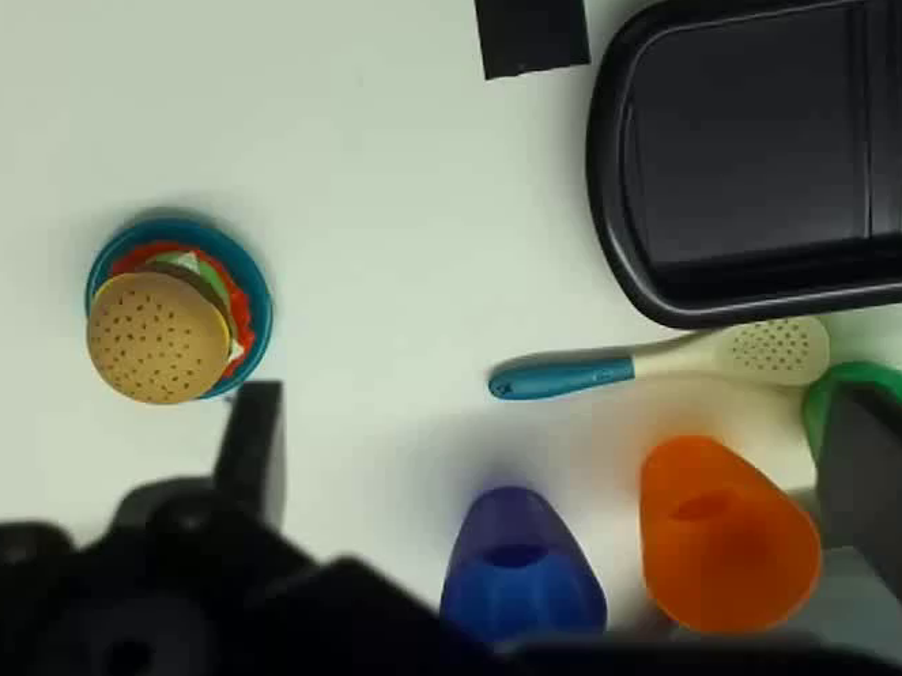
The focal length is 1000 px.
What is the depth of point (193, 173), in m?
0.51
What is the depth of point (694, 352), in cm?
51.0
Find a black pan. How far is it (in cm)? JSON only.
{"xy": [746, 132], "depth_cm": 47.3}
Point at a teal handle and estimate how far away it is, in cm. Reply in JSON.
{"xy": [563, 377], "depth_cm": 51.5}
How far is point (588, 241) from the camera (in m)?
0.50
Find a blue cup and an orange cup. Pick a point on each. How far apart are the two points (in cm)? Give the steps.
Blue cup: at (521, 577), depth ≈ 45.4 cm
Orange cup: at (725, 543), depth ≈ 44.1 cm
Offset in the image plane ≈ 9.0 cm
Depth offset = 45.4 - 44.1 = 1.3 cm
Distance = √(offset in the image plane² + depth offset²) = √(9.0² + 1.3²) = 9.1 cm
